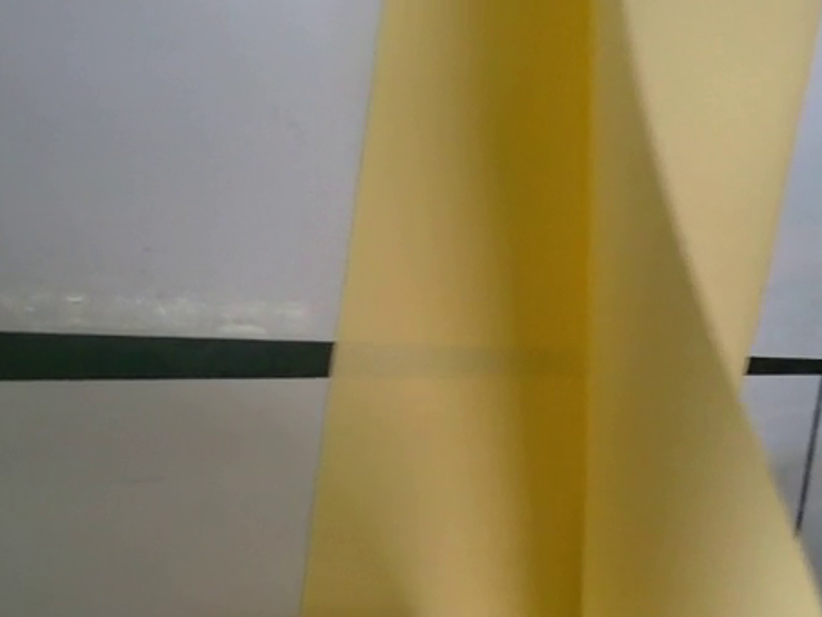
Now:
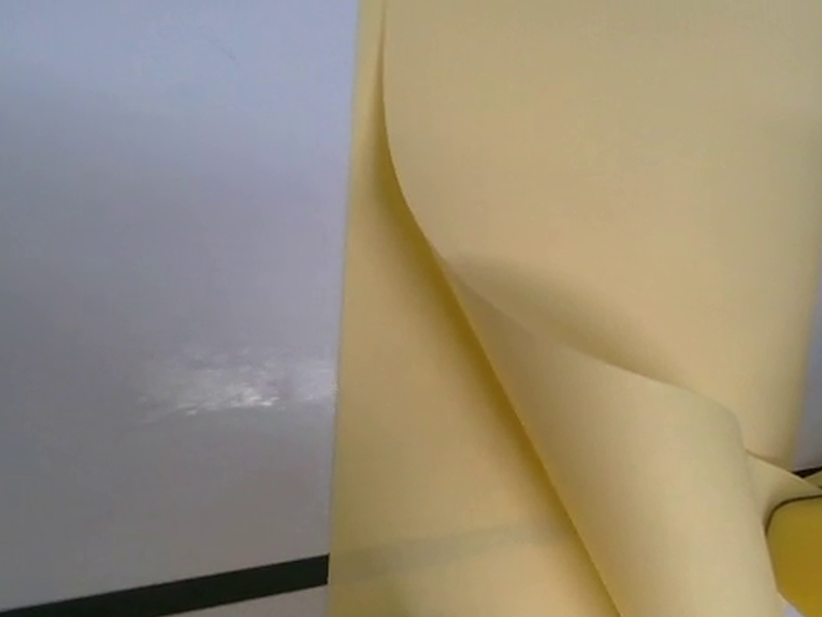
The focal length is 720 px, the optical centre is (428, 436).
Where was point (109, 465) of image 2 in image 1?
[96, 170]
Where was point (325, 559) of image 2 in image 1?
[326, 347]
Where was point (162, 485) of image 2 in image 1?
[157, 213]
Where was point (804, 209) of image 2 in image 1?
[775, 94]
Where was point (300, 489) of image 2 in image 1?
[308, 257]
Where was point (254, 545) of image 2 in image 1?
[254, 313]
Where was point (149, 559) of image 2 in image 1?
[134, 304]
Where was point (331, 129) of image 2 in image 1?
out of view
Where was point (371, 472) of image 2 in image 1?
[381, 257]
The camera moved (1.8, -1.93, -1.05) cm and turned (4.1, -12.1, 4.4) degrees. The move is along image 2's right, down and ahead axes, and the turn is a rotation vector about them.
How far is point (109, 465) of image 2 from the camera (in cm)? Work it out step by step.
Same point in image 1: (96, 170)
Lens distortion: small
With the camera's turn undone = (96, 170) rotated by (-4.1, 12.1, -4.4) degrees = (256, 262)
Parallax in y = 262 - 465 = -203 px
Pixels from centre = 262 - 436 = -174 px
Depth = (focal length · move down - pixels from centre · move ahead) / parallax = (720 · (-1.93) - (-174) · (-1.05)) / (-203) = (-1389.6 - 182.7) / (-203) = -1572.3 / (-203) = 7.7 cm
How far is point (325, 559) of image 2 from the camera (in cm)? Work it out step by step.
Same point in image 1: (326, 347)
Lens distortion: small
With the camera's turn undone = (326, 347) rotated by (-4.1, 12.1, -4.4) degrees = (474, 402)
Parallax in y = 402 - 559 = -157 px
Pixels from centre = 402 - 436 = -34 px
Depth = (focal length · move down - pixels from centre · move ahead) / parallax = (720 · (-1.93) - (-34) · (-1.05)) / (-157) = (-1389.6 - 35.7) / (-157) = -1425.3 / (-157) = 9.1 cm
